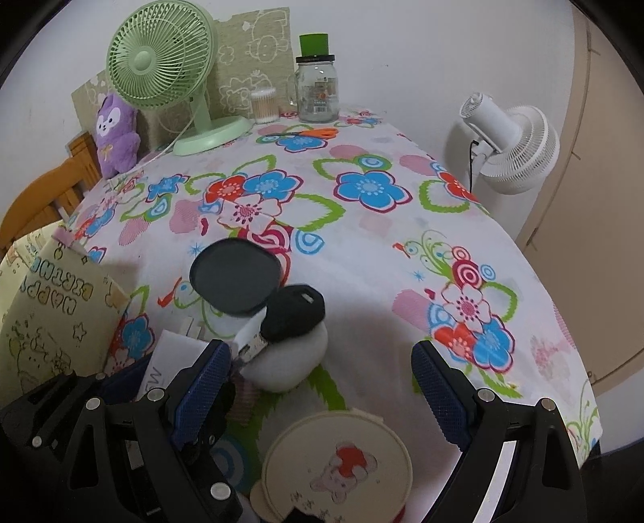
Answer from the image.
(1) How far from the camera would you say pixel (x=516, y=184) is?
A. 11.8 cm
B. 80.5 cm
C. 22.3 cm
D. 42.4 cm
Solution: D
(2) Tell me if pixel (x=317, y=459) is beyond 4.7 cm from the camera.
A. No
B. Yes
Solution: B
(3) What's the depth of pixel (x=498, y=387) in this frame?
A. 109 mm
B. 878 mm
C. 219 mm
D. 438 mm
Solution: A
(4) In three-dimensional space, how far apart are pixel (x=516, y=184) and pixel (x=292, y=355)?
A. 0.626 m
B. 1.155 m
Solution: A
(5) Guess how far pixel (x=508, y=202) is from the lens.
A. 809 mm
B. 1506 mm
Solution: A
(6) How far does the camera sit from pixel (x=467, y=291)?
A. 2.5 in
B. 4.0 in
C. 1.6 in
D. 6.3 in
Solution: D
